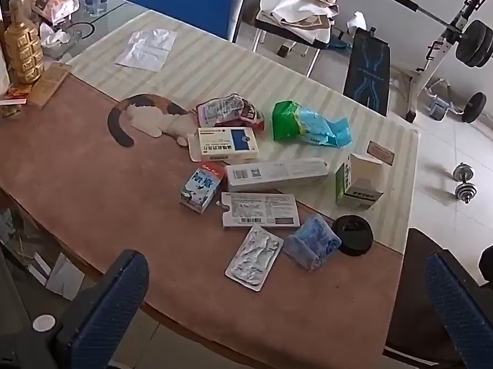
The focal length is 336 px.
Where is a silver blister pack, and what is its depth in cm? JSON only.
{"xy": [254, 256], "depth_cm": 55.0}
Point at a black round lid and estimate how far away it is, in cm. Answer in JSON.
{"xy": [353, 233], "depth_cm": 62.3}
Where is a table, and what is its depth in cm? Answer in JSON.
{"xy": [107, 198], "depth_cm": 53.2}
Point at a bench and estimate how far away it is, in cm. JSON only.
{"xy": [368, 71], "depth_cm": 203.5}
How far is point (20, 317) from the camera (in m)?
0.543
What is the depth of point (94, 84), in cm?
67.8
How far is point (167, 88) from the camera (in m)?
0.739
